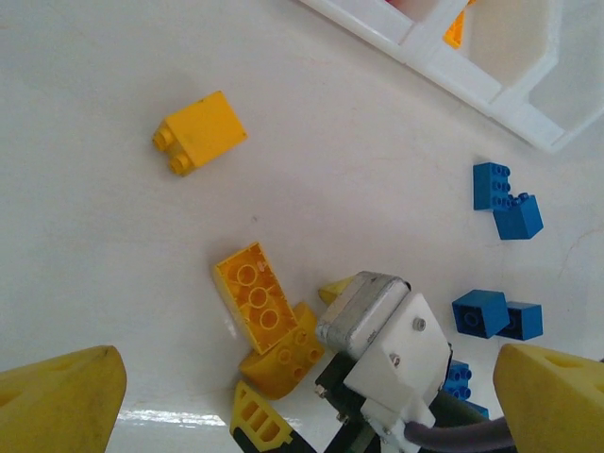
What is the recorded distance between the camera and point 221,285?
0.741 ft

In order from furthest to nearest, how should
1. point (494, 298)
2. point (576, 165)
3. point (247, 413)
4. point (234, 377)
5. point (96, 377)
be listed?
point (576, 165)
point (494, 298)
point (234, 377)
point (247, 413)
point (96, 377)

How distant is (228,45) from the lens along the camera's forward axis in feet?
0.824

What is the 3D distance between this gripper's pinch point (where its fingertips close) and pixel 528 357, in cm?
5.0

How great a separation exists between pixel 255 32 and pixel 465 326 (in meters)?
0.315

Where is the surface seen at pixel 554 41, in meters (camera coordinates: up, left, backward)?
(0.165, -0.225, -0.328)

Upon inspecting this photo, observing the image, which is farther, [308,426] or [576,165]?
[576,165]

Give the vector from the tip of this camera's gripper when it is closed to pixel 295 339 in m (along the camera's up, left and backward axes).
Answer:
(-0.039, 0.006, -0.148)

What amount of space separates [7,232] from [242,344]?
0.146 m

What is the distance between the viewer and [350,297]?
168 mm

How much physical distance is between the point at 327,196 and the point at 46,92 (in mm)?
188

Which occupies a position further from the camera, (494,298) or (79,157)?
(494,298)

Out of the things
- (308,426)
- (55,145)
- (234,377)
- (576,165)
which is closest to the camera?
(55,145)

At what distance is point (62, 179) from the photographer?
19.8 centimetres

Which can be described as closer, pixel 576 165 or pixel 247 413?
pixel 247 413

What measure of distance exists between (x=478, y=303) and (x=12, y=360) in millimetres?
345

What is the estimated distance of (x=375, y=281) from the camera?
16.6cm

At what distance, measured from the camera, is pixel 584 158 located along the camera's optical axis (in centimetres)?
52.3

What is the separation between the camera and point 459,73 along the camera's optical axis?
0.319 metres

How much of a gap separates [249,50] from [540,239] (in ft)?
1.327

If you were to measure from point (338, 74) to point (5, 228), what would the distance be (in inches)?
9.67

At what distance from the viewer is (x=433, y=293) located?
0.345m

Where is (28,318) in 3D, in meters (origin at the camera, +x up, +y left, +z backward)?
(-0.047, 0.140, -0.187)

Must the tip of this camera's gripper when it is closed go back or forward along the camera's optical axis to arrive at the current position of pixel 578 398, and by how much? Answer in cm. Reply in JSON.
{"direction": "back", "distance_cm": 2.8}

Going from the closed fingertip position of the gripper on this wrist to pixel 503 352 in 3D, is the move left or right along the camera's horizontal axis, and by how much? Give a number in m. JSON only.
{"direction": "right", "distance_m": 0.048}

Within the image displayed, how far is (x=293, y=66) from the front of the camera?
277mm

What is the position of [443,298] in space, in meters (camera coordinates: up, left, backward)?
(-0.069, -0.134, -0.352)
